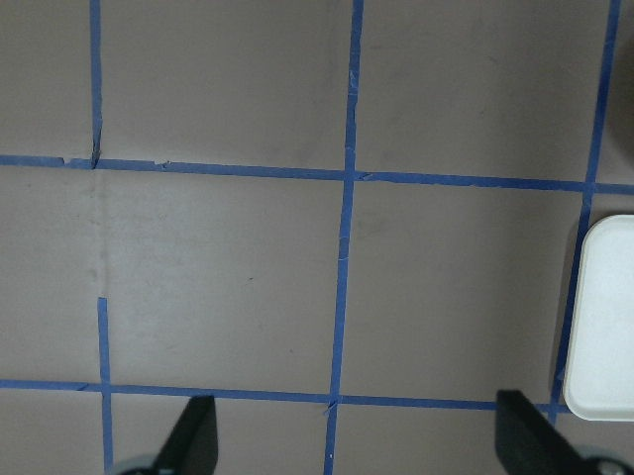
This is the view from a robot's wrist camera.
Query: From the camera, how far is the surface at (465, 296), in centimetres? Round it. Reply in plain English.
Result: The surface at (465, 296) is at a depth of 48 centimetres.
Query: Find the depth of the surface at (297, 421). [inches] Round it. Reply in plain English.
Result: In camera coordinates, the surface at (297, 421) has a depth of 20 inches.
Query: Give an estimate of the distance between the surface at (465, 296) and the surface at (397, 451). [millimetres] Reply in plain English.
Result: A string stretched from the surface at (465, 296) to the surface at (397, 451) would measure 191 millimetres.
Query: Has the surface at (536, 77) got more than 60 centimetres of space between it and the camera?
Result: No
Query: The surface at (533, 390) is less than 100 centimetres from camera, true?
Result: Yes
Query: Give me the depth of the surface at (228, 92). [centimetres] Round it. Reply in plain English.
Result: From the viewpoint of this photo, the surface at (228, 92) is 44 centimetres away.
